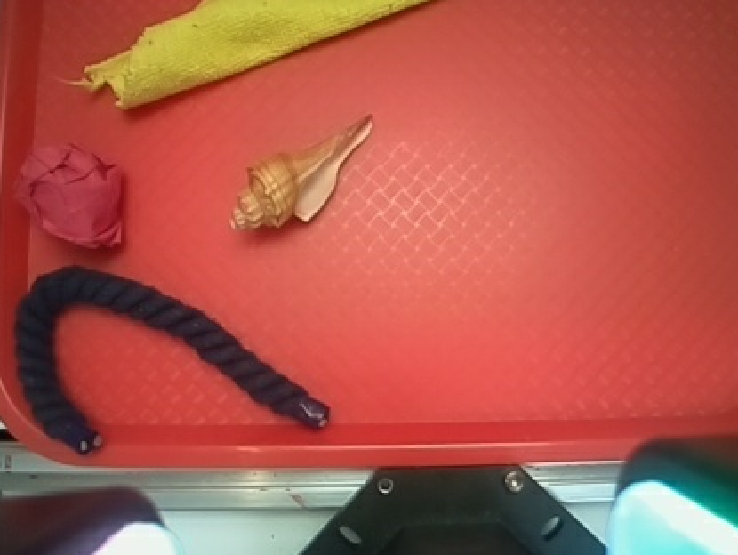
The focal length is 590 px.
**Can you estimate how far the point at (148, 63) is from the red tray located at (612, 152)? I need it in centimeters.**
roughly 23.8 cm

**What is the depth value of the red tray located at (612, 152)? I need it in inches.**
It's roughly 11.8 in from the lens.

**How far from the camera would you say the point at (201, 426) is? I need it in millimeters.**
290 mm or so.

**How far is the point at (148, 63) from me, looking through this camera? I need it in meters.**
Roughly 0.295 m.

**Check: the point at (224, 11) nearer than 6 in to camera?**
No.

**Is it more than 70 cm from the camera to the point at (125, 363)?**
No.

